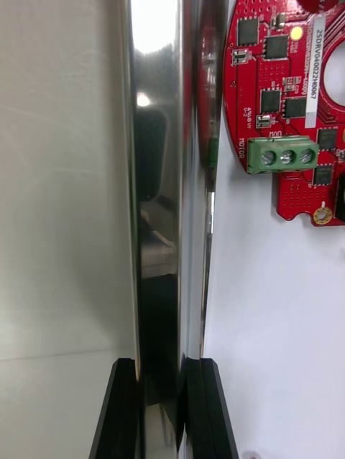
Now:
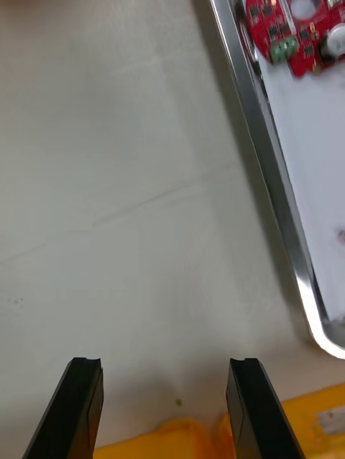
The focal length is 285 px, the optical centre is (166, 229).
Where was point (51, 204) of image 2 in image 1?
out of view
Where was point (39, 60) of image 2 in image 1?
out of view
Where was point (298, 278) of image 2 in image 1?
out of view
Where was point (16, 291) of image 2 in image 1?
out of view
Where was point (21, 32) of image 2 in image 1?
out of view
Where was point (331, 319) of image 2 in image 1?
out of view
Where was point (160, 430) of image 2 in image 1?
out of view
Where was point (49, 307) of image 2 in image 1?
out of view
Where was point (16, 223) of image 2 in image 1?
out of view
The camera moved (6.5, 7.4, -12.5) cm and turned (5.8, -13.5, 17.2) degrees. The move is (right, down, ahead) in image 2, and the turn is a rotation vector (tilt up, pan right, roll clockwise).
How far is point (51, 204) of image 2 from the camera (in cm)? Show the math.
Match in image 1: out of view, so can't triangulate
Depth: about 23.6 cm
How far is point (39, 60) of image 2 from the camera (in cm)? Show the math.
Match in image 1: out of view, so can't triangulate
Depth: about 21.2 cm
